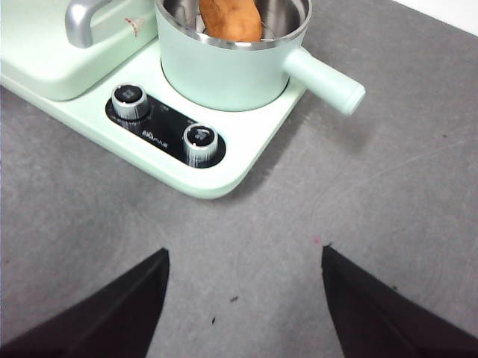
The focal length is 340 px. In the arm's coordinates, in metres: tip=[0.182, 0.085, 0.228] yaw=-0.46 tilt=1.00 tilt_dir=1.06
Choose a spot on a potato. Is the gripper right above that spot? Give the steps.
Potato: at (233, 20)
Going straight down, the gripper lands at: (223, 355)
Error right in the picture ≈ -0.008 m (measured in the arm's xy plane; from this camera angle, the point appears right of the landing spot)
Error up in the picture ≈ 0.269 m
Picture right, in the arm's axes = (cos(yaw), sin(yaw)) = (cos(-0.46), sin(-0.46)) = (0.896, -0.444)
Picture up, in the arm's axes = (-sin(yaw), cos(yaw)) = (0.444, 0.896)
Move = error right × picture right + error up × picture up = -0.008 × (0.896, -0.444) + 0.269 × (0.444, 0.896) = (0.112, 0.245) m
Target = tip + move = (0.182, 0.085) + (0.112, 0.245) = (0.294, 0.330) m
Length of the move = √(0.112² + 0.245²) = 0.269 m
Lined up (within 0.02 m)? 0.269 ≥ 0.02, so no
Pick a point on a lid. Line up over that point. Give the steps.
Lid: at (40, 60)
Going straight down, the gripper lands at: (223, 355)
Error right in the picture ≈ -0.192 m
Error up in the picture ≈ 0.235 m
Picture right, in the arm's axes = (cos(yaw), sin(yaw)) = (cos(-0.46), sin(-0.46)) = (0.896, -0.444)
Picture up, in the arm's axes = (-sin(yaw), cos(yaw)) = (0.444, 0.896)
Move = error right × picture right + error up × picture up = -0.192 × (0.896, -0.444) + 0.235 × (0.444, 0.896) = (-0.068, 0.296) m
Target = tip + move = (0.182, 0.085) + (-0.068, 0.296) = (0.114, 0.381) m
Length of the move = √((-0.068)² + 0.296²) = 0.304 m
Already lined up (within 0.02 m)? 0.304 ≥ 0.02, so no
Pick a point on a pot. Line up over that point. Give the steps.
Pot: at (222, 74)
Going straight down, the gripper lands at: (223, 355)
Error right in the picture ≈ -0.016 m
Error up in the picture ≈ 0.223 m
Picture right, in the arm's axes = (cos(yaw), sin(yaw)) = (cos(-0.46), sin(-0.46)) = (0.896, -0.444)
Picture up, in the arm's axes = (-sin(yaw), cos(yaw)) = (0.444, 0.896)
Move = error right × picture right + error up × picture up = -0.016 × (0.896, -0.444) + 0.223 × (0.444, 0.896) = (0.085, 0.207) m
Target = tip + move = (0.182, 0.085) + (0.085, 0.207) = (0.267, 0.292) m
Length of the move = √(0.085² + 0.207²) = 0.224 m
Already lined up (within 0.02 m)? 0.224 ≥ 0.02, so no
